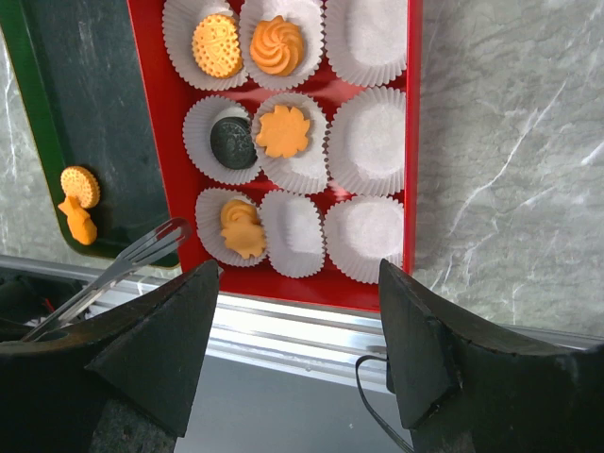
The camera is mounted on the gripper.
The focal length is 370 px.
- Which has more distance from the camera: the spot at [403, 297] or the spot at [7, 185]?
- the spot at [7, 185]
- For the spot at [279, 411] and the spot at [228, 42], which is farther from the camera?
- the spot at [279, 411]
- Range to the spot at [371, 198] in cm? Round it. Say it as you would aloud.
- thirty centimetres
